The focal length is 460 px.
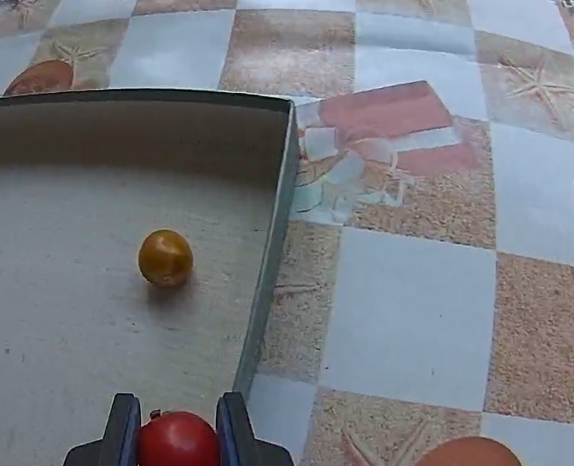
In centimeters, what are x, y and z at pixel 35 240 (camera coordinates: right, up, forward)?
(-11.8, -0.2, 19.5)

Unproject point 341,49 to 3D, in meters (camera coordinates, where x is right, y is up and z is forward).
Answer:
(0.032, 0.094, 0.225)

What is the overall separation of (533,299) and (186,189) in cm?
15.5

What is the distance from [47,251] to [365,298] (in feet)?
0.47

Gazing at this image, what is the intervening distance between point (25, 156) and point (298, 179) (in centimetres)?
14.4

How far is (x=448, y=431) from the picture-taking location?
0.15 metres

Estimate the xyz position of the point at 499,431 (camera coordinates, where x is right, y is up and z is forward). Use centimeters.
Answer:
(8.6, -7.0, 15.2)

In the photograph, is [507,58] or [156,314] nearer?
[156,314]

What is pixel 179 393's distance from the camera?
164 millimetres

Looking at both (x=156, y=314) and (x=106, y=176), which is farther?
(x=106, y=176)

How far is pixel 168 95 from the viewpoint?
18.0 cm

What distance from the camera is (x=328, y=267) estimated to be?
18.2 centimetres

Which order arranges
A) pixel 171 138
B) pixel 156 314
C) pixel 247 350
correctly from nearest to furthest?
pixel 247 350, pixel 156 314, pixel 171 138

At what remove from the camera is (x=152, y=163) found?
20.4 centimetres

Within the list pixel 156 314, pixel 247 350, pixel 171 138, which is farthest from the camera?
pixel 171 138

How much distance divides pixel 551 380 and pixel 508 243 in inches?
2.30

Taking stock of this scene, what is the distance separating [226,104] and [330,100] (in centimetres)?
5.9

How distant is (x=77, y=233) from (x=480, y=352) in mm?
180

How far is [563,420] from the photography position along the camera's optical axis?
0.15 metres

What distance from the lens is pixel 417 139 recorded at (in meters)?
0.20

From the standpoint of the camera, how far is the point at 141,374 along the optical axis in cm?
16.7

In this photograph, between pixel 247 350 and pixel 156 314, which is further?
pixel 156 314

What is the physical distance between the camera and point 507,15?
0.753 feet
